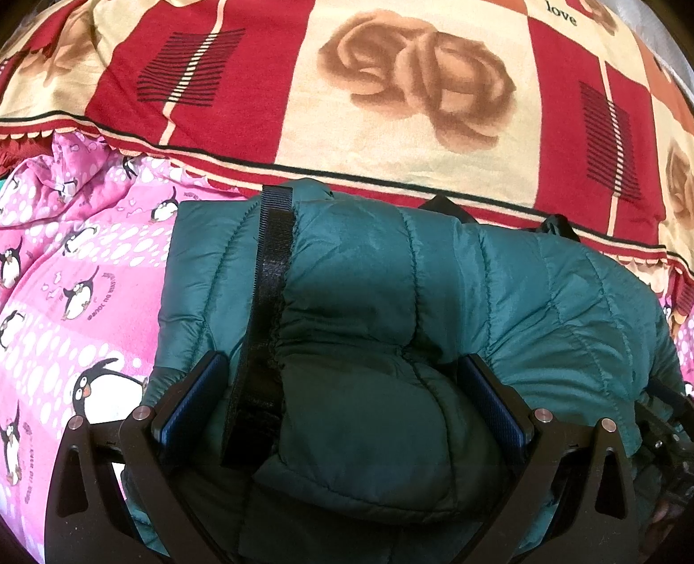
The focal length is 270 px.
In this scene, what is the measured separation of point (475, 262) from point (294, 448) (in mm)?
101

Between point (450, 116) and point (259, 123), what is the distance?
19.0 centimetres

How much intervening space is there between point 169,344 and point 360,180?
21.5 cm

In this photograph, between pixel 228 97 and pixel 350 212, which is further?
pixel 228 97

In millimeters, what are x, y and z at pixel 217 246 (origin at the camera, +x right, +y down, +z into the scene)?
(-53, -15, 104)

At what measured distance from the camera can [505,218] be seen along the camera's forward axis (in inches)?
9.49

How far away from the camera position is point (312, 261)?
96 millimetres

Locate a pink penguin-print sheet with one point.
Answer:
[57, 281]

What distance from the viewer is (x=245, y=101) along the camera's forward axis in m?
0.230

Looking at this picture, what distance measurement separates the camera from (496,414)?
72mm

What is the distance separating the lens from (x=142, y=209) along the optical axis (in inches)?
9.55

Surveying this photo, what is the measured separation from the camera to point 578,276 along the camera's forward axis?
0.382ft

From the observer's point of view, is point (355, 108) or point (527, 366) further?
point (355, 108)

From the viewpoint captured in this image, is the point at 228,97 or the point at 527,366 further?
the point at 228,97

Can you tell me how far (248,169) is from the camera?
0.814 feet

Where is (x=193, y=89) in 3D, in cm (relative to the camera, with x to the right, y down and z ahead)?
(-17.5, -22.1, 21.9)

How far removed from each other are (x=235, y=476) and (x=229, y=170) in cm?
26.6

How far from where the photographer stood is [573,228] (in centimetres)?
22.9

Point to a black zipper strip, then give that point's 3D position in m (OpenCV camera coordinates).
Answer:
(271,276), at (-0.027, -0.002, 0.094)

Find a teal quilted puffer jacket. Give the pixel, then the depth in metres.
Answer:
(435, 285), 0.102 metres
